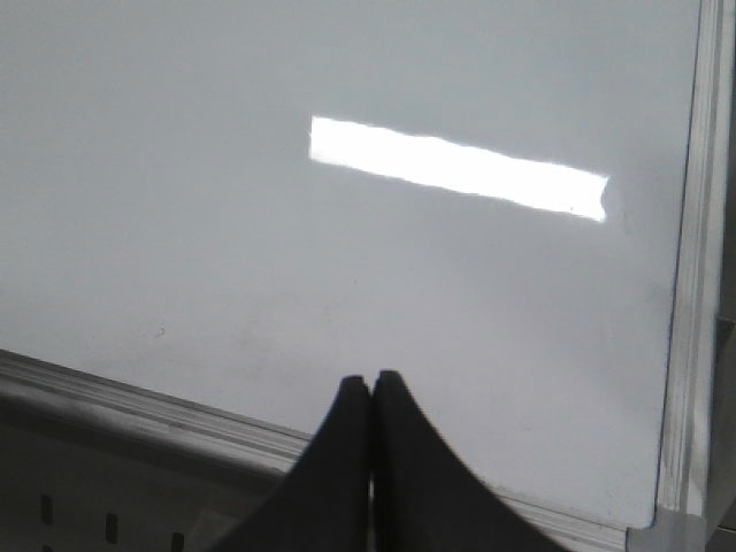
Is the point at 604,147 less than 20 inches out from the lens? Write 1 for yes and 0 for no. -> 1
How far away from the viewer does the point at 260,244 sit? [inches] -> 10.4
How much farther into the scene does the point at 538,48 lie than the point at 461,430? [inches] -> 2.2
Estimate the distance from the camera to the point at 263,288. [inches] -> 10.2
i need the depth for the point at 696,285
[inches] -> 10.6
Give me the depth of the point at 328,442. [inches] -> 3.4
